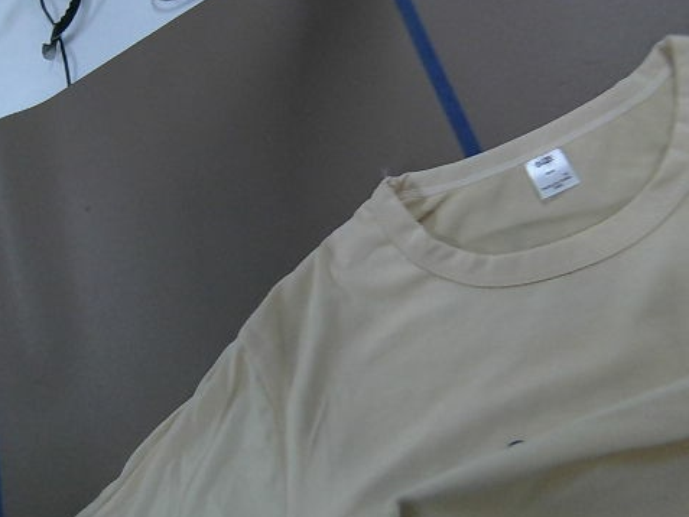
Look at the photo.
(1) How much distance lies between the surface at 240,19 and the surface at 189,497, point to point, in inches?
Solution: 12.9 inches.
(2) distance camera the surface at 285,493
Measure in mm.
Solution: 385 millimetres.
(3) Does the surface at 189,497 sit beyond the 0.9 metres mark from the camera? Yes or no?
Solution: No.
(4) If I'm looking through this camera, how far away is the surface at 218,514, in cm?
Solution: 40.0 centimetres.
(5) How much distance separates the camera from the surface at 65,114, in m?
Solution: 0.531 metres.
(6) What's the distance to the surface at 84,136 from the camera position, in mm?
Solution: 517 millimetres.
